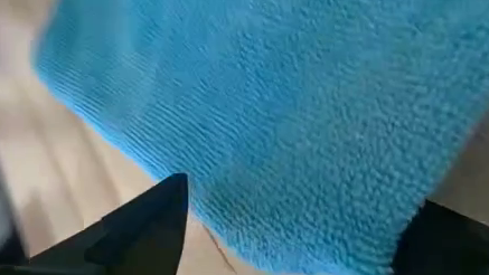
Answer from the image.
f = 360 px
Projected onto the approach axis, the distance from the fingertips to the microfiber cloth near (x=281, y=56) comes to 0.016 m.
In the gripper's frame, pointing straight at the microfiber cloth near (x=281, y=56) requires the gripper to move up.
